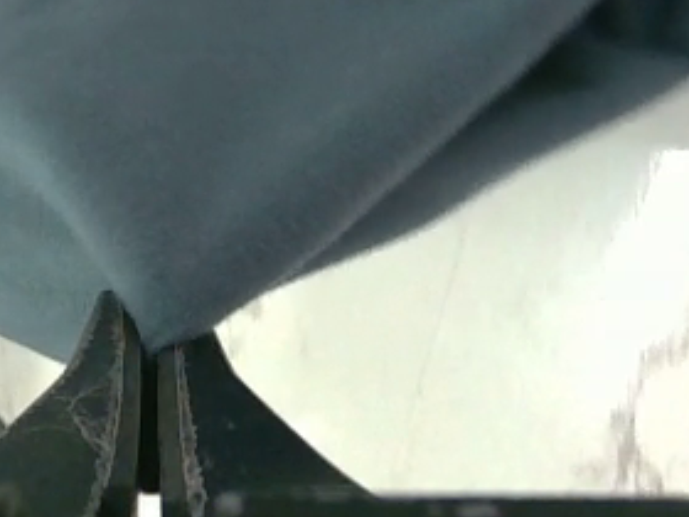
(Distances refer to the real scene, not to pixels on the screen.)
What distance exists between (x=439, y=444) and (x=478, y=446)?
1.5cm

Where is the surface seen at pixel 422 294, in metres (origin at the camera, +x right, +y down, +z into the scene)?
(0.024, 0.011, 0.320)

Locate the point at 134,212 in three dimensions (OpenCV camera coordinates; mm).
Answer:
(-32, -7, 142)

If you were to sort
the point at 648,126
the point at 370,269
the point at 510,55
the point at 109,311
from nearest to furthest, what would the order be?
1. the point at 109,311
2. the point at 510,55
3. the point at 648,126
4. the point at 370,269

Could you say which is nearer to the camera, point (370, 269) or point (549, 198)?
point (549, 198)

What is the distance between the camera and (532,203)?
0.287 metres

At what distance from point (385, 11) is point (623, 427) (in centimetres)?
13.6

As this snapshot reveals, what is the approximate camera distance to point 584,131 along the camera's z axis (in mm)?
250

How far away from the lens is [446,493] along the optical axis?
1.127 feet

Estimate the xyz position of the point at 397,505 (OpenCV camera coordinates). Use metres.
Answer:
(0.002, 0.009, 0.035)

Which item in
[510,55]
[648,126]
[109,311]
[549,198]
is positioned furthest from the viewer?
[549,198]

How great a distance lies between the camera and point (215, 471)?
8.2cm

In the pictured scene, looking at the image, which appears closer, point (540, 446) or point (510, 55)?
point (510, 55)

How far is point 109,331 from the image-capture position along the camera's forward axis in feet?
0.400

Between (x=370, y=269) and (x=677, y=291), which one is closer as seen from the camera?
(x=677, y=291)

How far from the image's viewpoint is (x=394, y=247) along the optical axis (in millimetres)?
322

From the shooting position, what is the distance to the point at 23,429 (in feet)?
0.295

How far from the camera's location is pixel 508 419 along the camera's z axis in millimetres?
307

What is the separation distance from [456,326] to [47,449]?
0.773ft

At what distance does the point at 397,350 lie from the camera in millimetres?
330

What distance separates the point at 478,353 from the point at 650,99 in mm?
95

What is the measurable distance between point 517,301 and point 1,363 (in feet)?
1.086

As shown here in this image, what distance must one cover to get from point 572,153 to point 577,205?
0.047 ft
